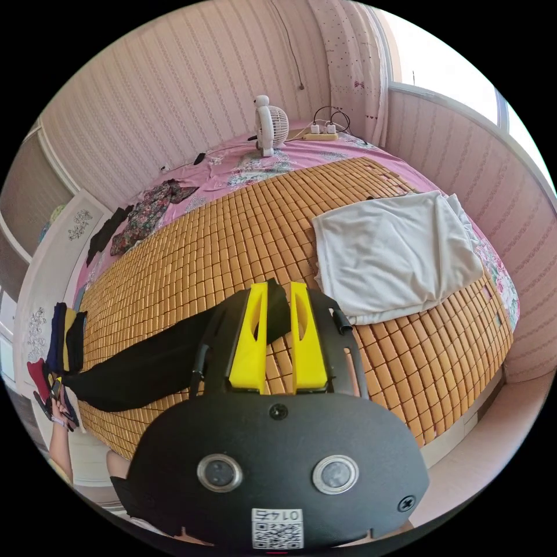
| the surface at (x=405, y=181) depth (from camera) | 0.40 m |
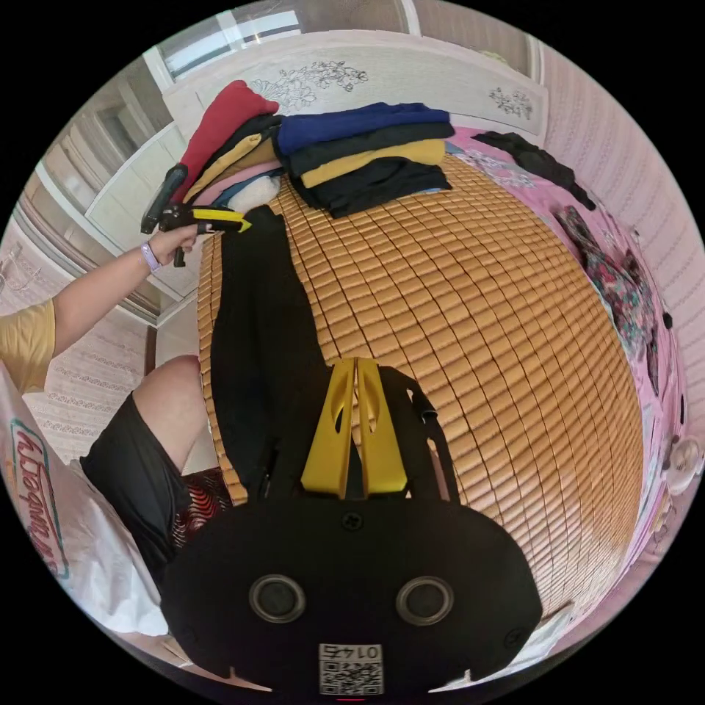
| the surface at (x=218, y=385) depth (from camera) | 0.25 m |
